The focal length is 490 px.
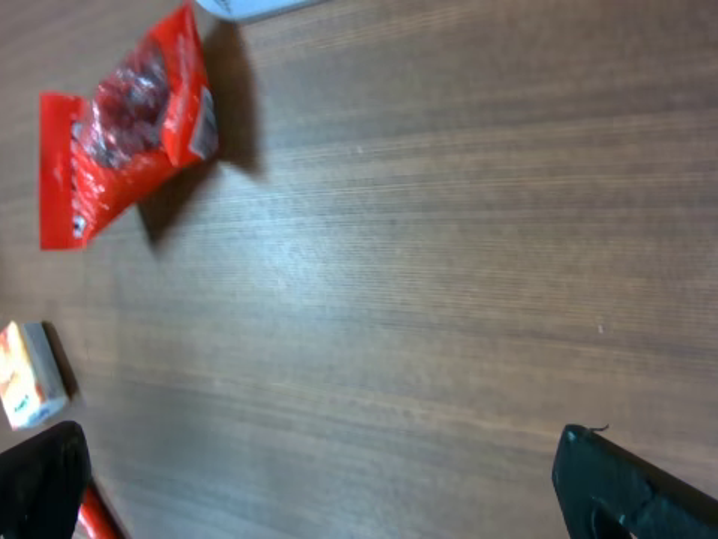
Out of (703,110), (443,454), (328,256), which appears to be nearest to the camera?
(703,110)

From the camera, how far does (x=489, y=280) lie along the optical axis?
24.2 cm

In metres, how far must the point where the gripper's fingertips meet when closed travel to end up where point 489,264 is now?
0.167

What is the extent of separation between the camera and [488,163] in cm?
24.1

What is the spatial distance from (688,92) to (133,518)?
0.419 metres

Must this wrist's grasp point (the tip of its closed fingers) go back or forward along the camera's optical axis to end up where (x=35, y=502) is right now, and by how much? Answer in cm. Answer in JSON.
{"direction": "back", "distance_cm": 2.1}

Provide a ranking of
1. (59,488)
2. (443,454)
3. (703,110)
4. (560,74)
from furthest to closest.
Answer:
1. (443,454)
2. (560,74)
3. (703,110)
4. (59,488)

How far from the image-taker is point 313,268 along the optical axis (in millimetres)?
281

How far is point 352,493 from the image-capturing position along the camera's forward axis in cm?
27.3

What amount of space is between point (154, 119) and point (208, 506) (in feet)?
0.827

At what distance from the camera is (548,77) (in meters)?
0.230

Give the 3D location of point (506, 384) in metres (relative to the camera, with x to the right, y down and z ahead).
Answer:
(0.070, 0.055, 0.239)

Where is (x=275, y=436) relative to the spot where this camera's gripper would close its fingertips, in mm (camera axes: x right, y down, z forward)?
(-43, 67, 199)

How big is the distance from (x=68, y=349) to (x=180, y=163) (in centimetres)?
20.6

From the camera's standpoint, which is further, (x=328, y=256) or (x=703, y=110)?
(x=328, y=256)

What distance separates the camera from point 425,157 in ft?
0.832

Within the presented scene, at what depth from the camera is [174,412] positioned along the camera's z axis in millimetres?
327

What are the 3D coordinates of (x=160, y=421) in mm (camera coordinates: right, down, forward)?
(-140, 107, 332)

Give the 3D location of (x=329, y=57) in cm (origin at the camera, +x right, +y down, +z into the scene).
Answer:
(-1.7, -12.1, 27.5)

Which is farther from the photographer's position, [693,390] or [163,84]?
[163,84]

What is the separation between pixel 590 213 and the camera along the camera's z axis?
8.81 inches

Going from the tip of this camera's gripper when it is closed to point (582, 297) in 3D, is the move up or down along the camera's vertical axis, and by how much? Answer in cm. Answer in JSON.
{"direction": "up", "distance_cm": 2.2}

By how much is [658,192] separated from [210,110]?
0.235 meters

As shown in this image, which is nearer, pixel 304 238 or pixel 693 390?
pixel 693 390

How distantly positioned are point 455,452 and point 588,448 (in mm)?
175

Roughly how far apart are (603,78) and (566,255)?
79 mm

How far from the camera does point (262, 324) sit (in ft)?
0.971
